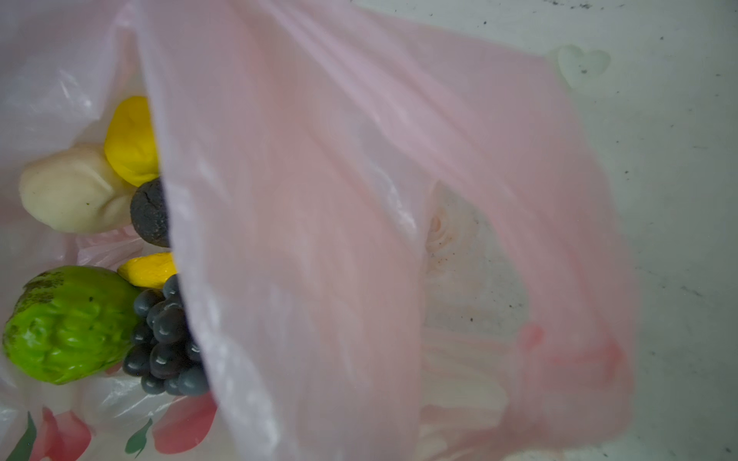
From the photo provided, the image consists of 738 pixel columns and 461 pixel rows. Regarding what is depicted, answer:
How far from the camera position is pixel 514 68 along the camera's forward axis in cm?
19.8

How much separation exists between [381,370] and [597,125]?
0.700ft

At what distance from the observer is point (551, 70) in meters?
0.192

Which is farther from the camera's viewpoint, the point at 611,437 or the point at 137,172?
the point at 137,172

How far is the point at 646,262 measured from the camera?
15.7 cm

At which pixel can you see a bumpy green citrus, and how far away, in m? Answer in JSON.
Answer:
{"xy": [67, 323], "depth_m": 0.157}

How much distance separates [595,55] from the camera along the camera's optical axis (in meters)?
0.188

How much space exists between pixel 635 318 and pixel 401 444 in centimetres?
15.6

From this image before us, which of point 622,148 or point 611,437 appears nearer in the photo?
point 611,437

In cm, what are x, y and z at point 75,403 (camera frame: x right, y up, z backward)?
(-19.7, -10.2, -17.7)

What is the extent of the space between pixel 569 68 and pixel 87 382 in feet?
1.322

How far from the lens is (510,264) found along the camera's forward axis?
6.72 inches

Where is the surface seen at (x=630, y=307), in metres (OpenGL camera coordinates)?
(0.161, -0.035, -0.154)

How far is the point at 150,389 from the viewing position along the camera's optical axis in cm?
15.9

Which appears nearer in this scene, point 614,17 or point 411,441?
point 411,441

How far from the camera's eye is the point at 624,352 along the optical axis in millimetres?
151

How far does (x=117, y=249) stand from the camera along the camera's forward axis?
21.3 cm
